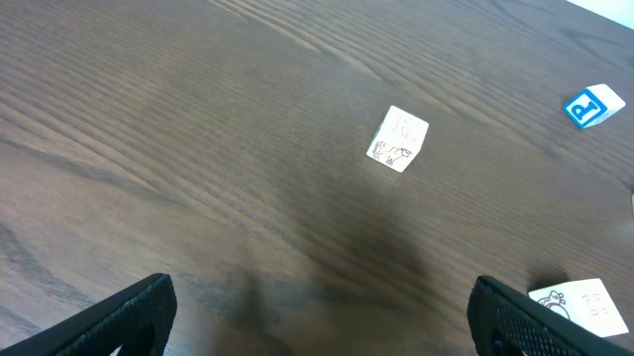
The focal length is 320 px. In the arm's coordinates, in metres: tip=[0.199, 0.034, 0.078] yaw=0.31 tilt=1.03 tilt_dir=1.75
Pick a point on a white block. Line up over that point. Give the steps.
White block: pixel (399, 137)
Where the gripper would land: (279, 328)
Error right in the picture ≈ 0.069 m
Error up in the picture ≈ 0.118 m
Picture right, in the arm's axes = (cos(yaw), sin(yaw)) = (cos(0.31), sin(0.31)) = (0.952, 0.305)
Picture up, in the arm's axes = (-sin(yaw), cos(yaw)) = (-0.305, 0.952)
Move = error right * picture right + error up * picture up = 0.069 * (0.952, 0.305) + 0.118 * (-0.305, 0.952) = (0.030, 0.133) m
New position = tip + move = (0.199, 0.034) + (0.030, 0.133) = (0.229, 0.167) m
Distance to move = sqrt(0.030^2 + 0.133^2) = 0.136 m
Lined up to begin with (within 0.02 m)? 0.136 >= 0.02, so no
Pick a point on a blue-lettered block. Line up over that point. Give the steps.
Blue-lettered block: pixel (595, 104)
Where the gripper would land: (279, 328)
Error right in the picture ≈ 0.281 m
Error up in the picture ≈ 0.199 m
Picture right, in the arm's axes = (cos(yaw), sin(yaw)) = (cos(0.31), sin(0.31)) = (0.952, 0.305)
Picture up, in the arm's axes = (-sin(yaw), cos(yaw)) = (-0.305, 0.952)
Move = error right * picture right + error up * picture up = 0.281 * (0.952, 0.305) + 0.199 * (-0.305, 0.952) = (0.207, 0.275) m
New position = tip + move = (0.199, 0.034) + (0.207, 0.275) = (0.406, 0.309) m
Distance to move = sqrt(0.207^2 + 0.275^2) = 0.344 m
Lined up to begin with (within 0.02 m)? 0.344 >= 0.02, so no
